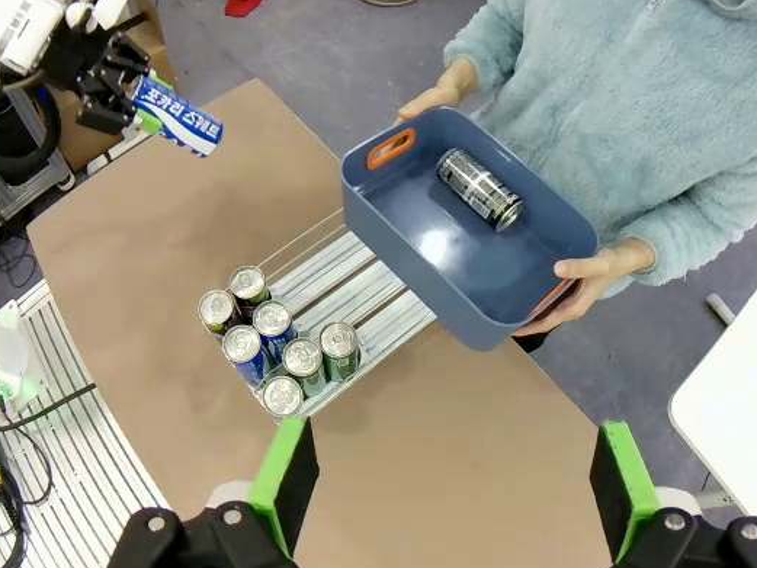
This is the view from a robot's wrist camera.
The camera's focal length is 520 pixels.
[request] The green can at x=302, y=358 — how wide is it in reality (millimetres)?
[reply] 49 mm
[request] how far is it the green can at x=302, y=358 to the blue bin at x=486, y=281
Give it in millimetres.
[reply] 254 mm
